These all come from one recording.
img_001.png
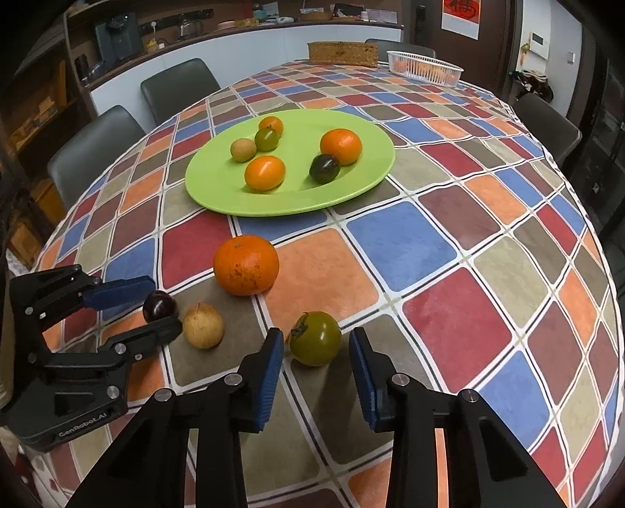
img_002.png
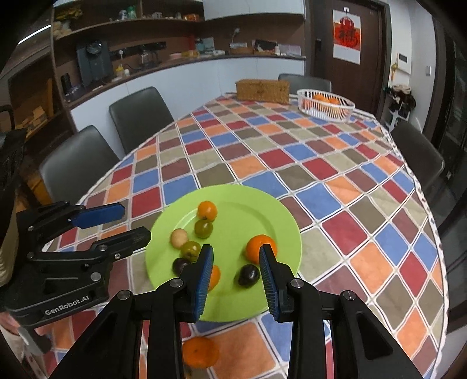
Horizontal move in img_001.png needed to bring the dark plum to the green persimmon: right.
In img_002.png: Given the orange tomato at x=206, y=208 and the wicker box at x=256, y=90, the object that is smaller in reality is the orange tomato.
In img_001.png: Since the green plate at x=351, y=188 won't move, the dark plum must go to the right in the image to meet it.
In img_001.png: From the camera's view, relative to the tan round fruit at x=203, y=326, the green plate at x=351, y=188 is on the right.
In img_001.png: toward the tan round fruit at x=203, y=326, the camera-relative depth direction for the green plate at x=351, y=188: closer
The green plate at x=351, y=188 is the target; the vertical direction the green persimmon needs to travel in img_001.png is up.
